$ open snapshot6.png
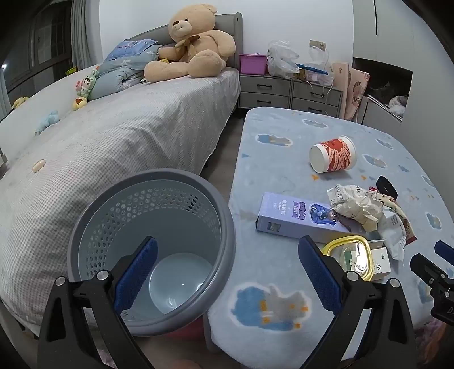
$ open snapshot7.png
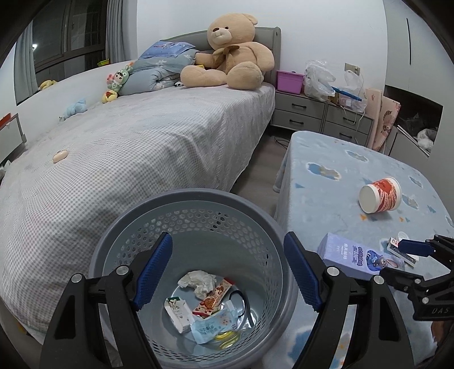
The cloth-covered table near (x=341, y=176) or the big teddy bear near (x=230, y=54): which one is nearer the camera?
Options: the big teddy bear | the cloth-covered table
the cloth-covered table
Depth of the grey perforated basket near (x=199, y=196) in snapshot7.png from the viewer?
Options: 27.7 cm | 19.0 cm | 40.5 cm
27.7 cm
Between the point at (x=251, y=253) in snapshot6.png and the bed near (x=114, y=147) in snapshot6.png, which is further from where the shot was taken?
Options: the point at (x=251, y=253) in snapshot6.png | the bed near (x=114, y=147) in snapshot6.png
the bed near (x=114, y=147) in snapshot6.png
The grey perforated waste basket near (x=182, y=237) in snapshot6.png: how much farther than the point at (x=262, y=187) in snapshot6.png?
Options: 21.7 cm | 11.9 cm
11.9 cm
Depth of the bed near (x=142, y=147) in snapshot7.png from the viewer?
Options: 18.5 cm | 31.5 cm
31.5 cm
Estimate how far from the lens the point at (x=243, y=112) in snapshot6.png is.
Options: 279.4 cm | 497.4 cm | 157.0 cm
157.0 cm
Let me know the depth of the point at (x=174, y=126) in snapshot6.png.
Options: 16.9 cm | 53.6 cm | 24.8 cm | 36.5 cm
53.6 cm
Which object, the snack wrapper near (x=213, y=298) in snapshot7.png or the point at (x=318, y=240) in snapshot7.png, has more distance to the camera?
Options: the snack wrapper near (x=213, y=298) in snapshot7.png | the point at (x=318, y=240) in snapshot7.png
the snack wrapper near (x=213, y=298) in snapshot7.png
